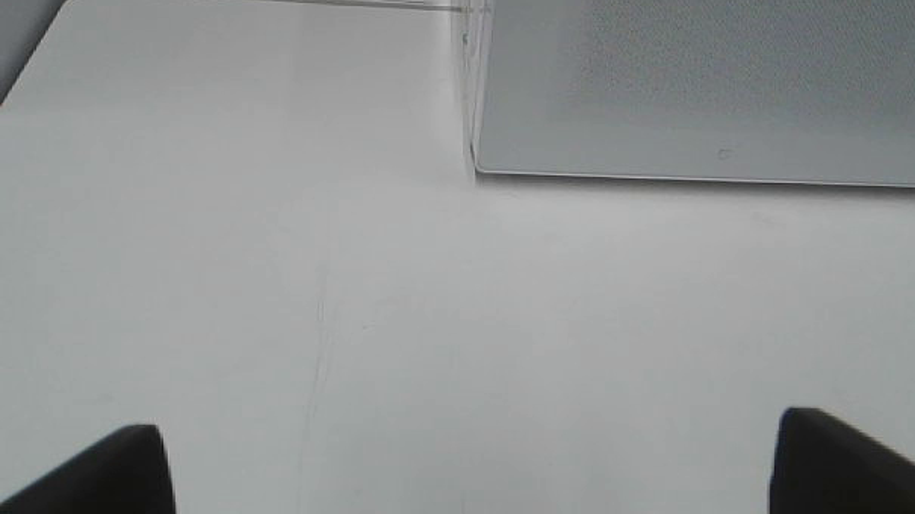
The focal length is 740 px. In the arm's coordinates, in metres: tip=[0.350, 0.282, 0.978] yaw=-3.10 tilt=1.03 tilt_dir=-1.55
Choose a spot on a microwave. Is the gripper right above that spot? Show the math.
Microwave: pixel (725, 65)
Spot straight below the gripper: below the picture
Gap right in the picture ≈ 0.165 m
Gap up in the picture ≈ 0.357 m
Picture right, in the arm's axes = (cos(yaw), sin(yaw)) = (cos(-3.10), sin(-3.10)) = (-0.999, -0.042)
Picture up, in the arm's axes = (-sin(yaw), cos(yaw)) = (0.042, -0.999)
Move = gap right · picture right + gap up · picture up = 0.165 · (-0.999, -0.042) + 0.357 · (0.042, -0.999) = (-0.150, -0.364) m
Goal = tip + move = (0.350, 0.282) + (-0.150, -0.364) = (0.200, -0.082) m
Distance to move = √((-0.150)² + (-0.364)²) = 0.394 m
Lined up (within 0.02 m)? 0.394 ≥ 0.02, so no
